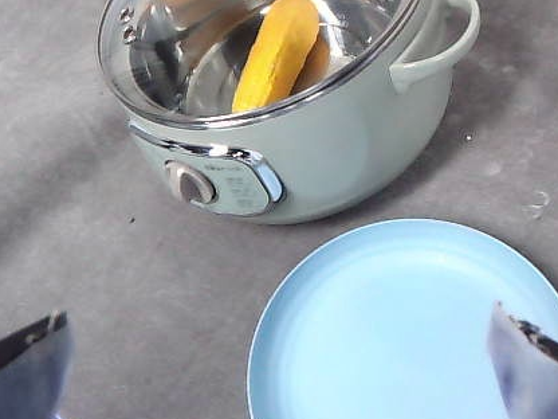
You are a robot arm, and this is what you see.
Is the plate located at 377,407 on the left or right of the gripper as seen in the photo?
The plate located at 377,407? right.
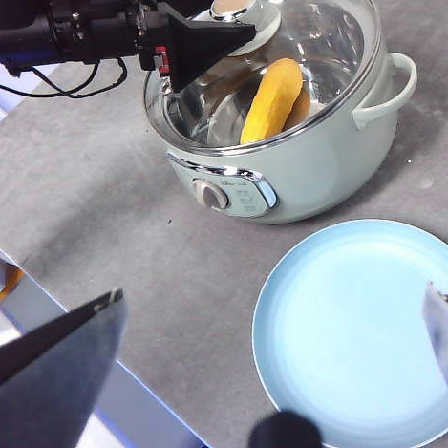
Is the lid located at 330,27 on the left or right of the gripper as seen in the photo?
The lid located at 330,27? right.
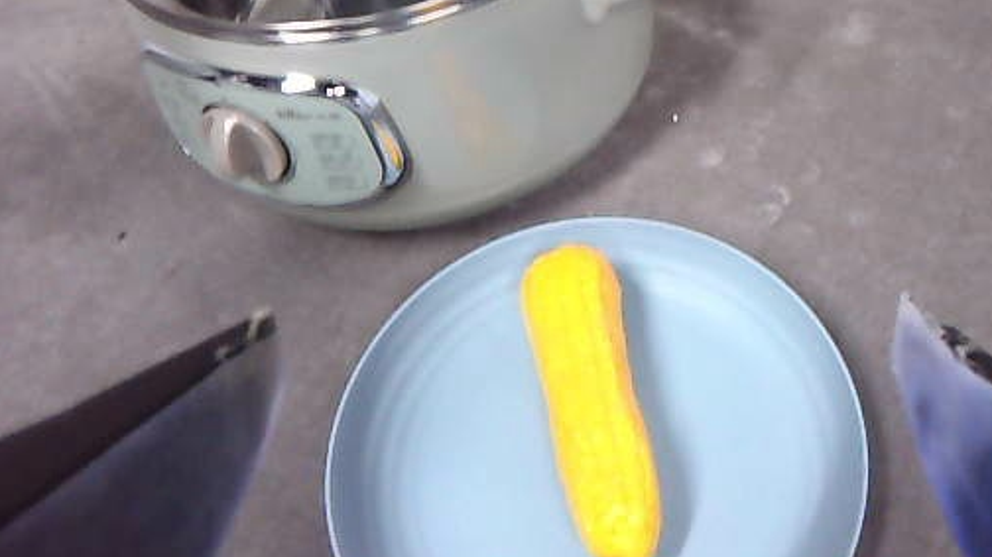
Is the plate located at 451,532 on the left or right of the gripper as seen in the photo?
The plate located at 451,532? left.
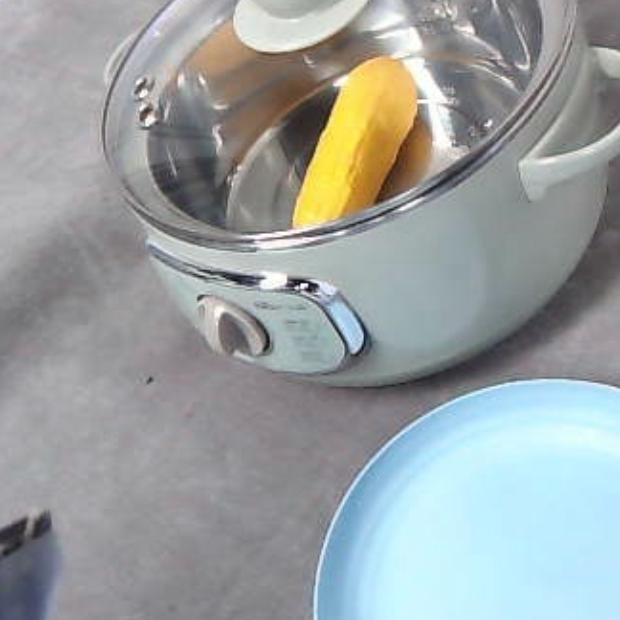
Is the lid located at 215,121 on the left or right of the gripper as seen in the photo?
The lid located at 215,121? left.
